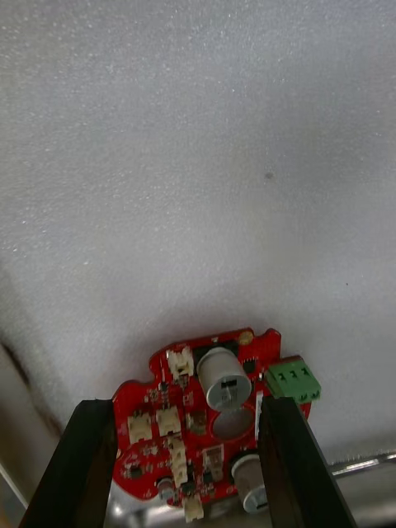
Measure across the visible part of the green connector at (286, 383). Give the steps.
Real size ≈ 1.8 cm
Endpoints: (269, 387), (314, 378)
Apparent size = √((314 − 269)² + (387 − 378)²) = 46 px
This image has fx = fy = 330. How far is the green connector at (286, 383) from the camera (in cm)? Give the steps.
Distance = focal length × real size / apparent size = 330 × 1.8 / 46 = 12.9 cm
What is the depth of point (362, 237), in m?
0.123
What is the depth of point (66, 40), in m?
0.091
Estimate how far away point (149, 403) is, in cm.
12.4
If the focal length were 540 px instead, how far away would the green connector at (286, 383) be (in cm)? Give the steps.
Distance = focal length × real size / apparent size = 540 × 1.8 / 46 = 21.1 cm
